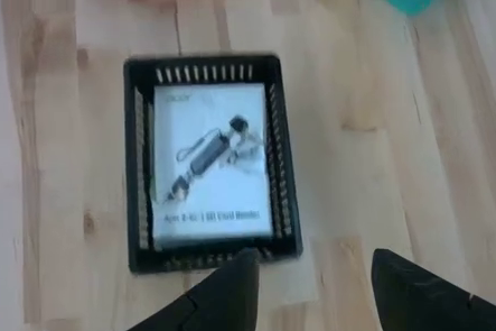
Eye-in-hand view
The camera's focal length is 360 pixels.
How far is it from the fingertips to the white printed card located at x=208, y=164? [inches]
About 6.7 in.
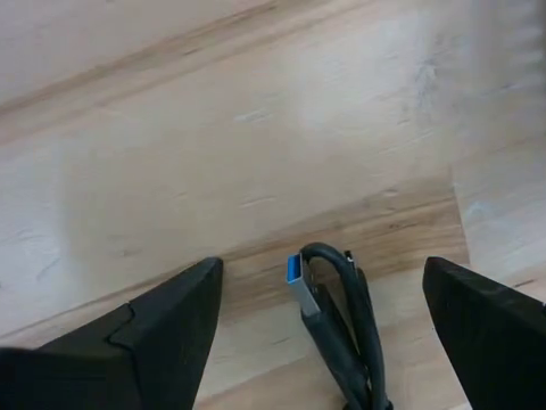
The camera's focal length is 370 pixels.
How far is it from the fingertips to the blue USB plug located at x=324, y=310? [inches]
About 0.5 in.
